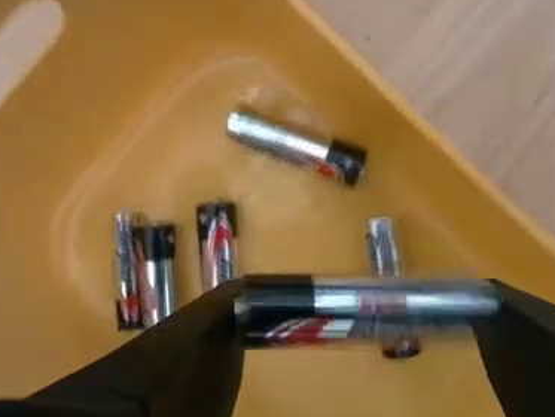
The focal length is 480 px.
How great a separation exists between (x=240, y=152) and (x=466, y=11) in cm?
9.6

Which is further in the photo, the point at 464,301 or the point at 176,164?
the point at 176,164

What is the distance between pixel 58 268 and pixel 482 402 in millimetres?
167

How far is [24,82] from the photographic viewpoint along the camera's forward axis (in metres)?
0.139

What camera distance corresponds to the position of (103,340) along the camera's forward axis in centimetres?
18.2

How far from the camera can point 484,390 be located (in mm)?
173

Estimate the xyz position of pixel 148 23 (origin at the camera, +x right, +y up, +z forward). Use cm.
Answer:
(-4.0, 5.8, 15.5)

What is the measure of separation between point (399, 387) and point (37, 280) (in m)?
0.137

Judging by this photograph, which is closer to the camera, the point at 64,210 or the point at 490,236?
the point at 490,236

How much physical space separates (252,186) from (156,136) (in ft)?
0.133

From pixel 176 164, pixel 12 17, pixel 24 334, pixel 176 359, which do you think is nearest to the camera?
pixel 176 359

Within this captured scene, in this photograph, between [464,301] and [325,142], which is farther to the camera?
[325,142]

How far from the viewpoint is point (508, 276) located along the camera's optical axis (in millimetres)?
167

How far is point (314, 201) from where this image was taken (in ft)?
0.586

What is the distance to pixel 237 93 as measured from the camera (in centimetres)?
18.1

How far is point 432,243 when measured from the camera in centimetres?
17.3

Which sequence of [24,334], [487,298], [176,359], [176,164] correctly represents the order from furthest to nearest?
[176,164]
[24,334]
[487,298]
[176,359]

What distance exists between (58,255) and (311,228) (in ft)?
0.315

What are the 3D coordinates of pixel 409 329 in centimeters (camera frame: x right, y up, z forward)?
(2.5, -2.3, 8.9)

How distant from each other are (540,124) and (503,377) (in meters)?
0.114

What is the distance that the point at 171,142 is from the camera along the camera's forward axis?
185mm

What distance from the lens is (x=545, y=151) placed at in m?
0.168

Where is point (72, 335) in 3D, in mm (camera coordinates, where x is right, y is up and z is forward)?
(-72, -45, 175)
